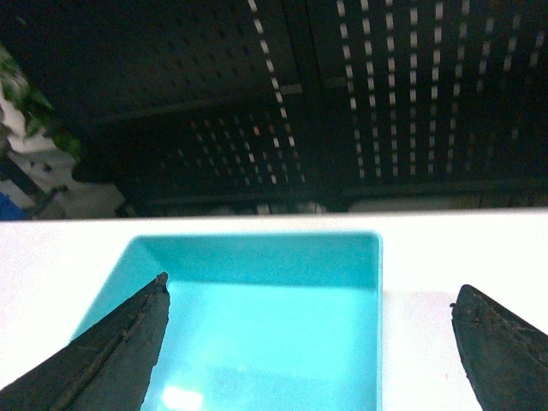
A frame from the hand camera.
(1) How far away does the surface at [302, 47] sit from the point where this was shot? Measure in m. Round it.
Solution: roughly 0.61 m
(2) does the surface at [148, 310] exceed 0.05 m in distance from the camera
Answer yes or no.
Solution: yes
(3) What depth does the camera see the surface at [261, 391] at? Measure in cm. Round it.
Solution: roughly 36 cm
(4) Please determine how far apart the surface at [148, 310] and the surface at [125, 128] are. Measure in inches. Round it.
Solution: roughly 33 in
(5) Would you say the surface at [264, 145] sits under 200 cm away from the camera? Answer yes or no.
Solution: yes
